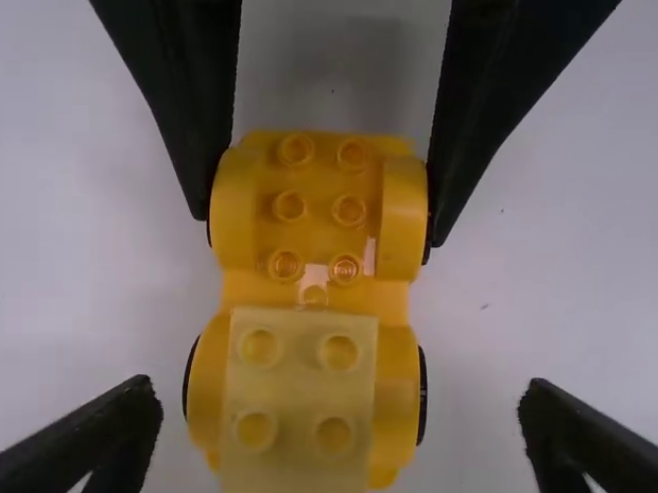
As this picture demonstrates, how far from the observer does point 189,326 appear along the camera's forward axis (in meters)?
0.131

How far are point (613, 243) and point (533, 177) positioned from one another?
0.033 meters

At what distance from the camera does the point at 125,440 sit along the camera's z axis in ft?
0.266

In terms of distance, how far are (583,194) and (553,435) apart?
0.086 meters

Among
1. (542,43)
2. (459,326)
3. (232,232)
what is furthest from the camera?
(459,326)

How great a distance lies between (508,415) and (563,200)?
2.77 inches

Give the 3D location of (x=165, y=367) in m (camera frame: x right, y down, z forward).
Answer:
(-0.051, 0.038, 0.129)

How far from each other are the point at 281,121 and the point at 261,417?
0.095 meters

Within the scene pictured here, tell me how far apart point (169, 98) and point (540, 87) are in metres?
0.075

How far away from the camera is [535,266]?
130mm

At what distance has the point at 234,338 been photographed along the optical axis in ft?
0.302

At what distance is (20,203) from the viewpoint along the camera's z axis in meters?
0.140

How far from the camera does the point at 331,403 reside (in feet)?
0.287

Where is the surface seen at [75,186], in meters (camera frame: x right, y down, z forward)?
(-0.085, -0.020, 0.140)

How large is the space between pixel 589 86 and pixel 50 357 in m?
0.199

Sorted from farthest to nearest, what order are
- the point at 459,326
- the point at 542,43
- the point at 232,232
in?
the point at 459,326, the point at 232,232, the point at 542,43

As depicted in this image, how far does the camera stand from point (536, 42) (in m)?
0.073

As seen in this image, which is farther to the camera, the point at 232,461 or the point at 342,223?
the point at 342,223

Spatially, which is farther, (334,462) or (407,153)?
(407,153)

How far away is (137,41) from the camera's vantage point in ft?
0.264

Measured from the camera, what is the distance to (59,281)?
0.442ft

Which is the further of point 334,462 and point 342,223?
point 342,223

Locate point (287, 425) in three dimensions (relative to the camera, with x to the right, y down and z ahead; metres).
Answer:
(-0.009, 0.038, 0.087)
